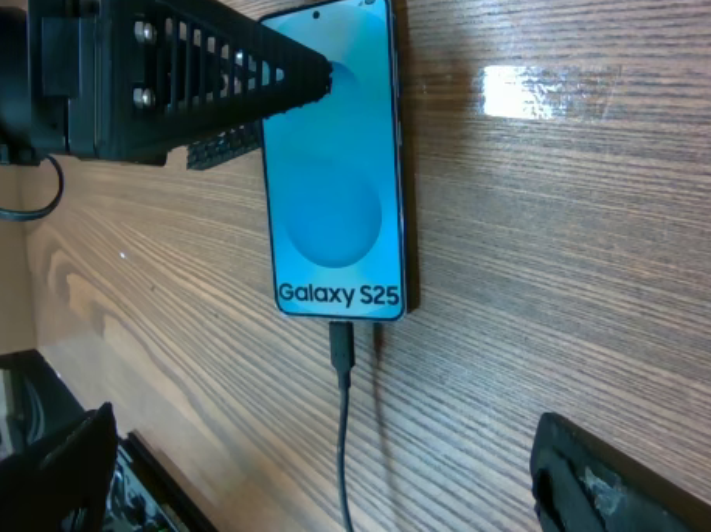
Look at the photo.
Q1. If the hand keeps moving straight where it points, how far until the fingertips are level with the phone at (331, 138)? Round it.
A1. 0.16 m

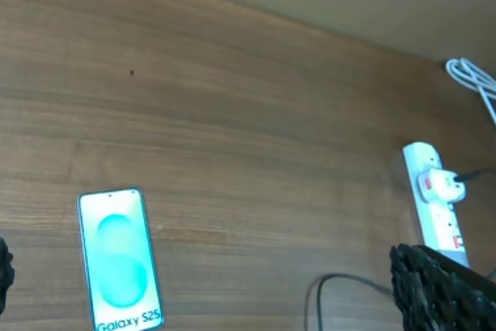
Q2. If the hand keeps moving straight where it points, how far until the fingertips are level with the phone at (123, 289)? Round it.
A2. 0.23 m

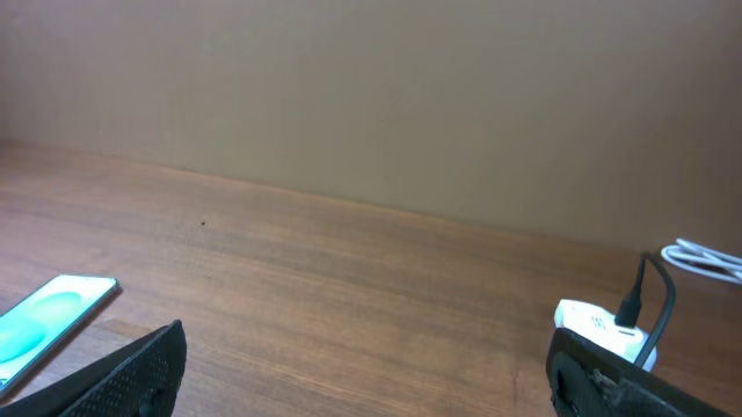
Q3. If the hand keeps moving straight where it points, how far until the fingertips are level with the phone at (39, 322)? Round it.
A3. 0.19 m

